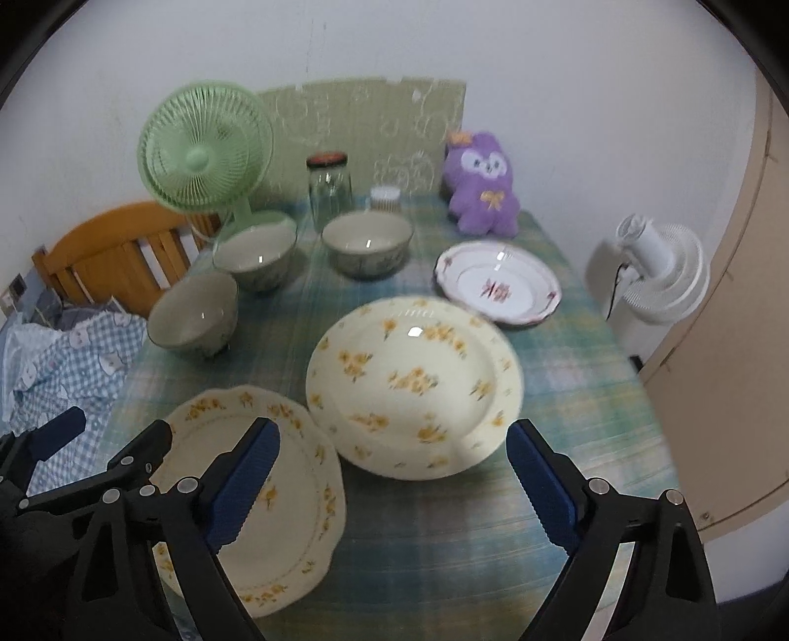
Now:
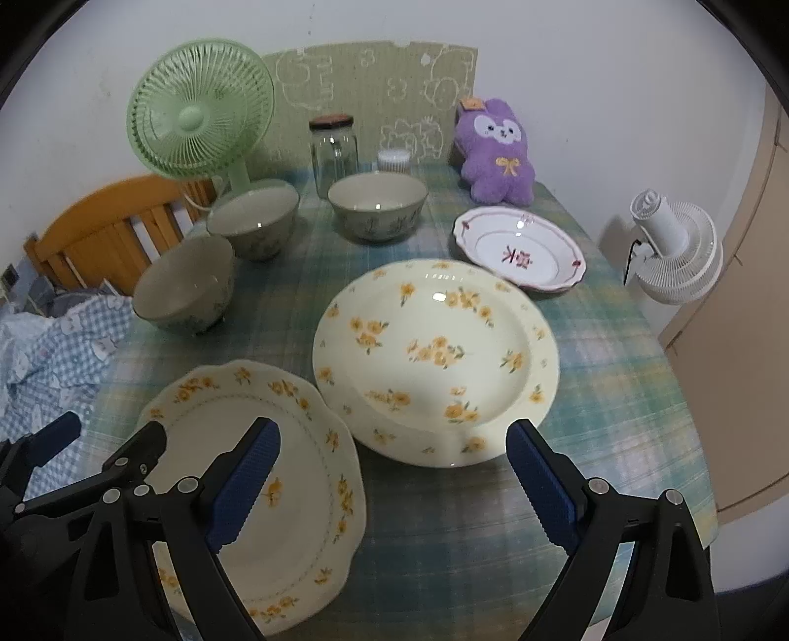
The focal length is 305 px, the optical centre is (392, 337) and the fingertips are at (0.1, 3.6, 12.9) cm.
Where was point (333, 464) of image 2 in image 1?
[320, 475]
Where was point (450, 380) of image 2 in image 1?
[425, 406]
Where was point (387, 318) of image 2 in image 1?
[371, 350]
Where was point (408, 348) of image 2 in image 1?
[389, 378]
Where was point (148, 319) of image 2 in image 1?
[161, 346]
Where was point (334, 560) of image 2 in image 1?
[318, 554]
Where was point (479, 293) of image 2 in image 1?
[454, 328]
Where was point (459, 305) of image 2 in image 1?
[436, 339]
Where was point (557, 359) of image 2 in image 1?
[521, 388]
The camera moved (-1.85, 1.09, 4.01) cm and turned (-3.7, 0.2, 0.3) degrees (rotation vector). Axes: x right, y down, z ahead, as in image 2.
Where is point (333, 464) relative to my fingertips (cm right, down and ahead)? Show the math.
In image 1: (320, 475)
Lens distortion: too large to triangulate
Estimated depth: about 19.1 cm
Right of the camera: about -4.0 cm
Down from the camera: about 8.6 cm
Offset = (right, down, depth) - fingertips = (-4.0, 8.6, 19.1) - (0.1, 3.6, 12.9) = (-4.1, 5.0, 6.2) cm
Would closing now pinch that exact spot? no
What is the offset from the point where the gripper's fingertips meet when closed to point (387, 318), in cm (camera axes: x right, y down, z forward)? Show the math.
In image 1: (371, 350)
Lens distortion: small
Corrected for the turn = (371, 350) rotated by (3.7, -0.2, -0.3) degrees = (370, 330)
Disparity in x = 370 - 387 = -17 px
Pixels from centre = 370 - 392 = -22 px
Depth = (focal length * move right - pixels from centre * move ahead) / disparity = (305 * (-1.85) - (-22) * 4.01) / (-17) = (-564.25 - (-88.22)) / (-17) = -476.03 / (-17) = 28.0 cm
Right of the camera = (x - centre x) * depth / focal length = (387 - 392) * 28.0 / 305 = -0.5 cm
Down from the camera = (y - centre y) * depth / focal length = (318 - 337) * 28.0 / 305 = -1.7 cm
Offset = (right, down, depth) - fingertips = (-0.5, -1.7, 28.0) - (0.1, 3.6, 12.9) = (-0.6, -5.3, 15.1) cm
Would closing now pinch that exact spot? no
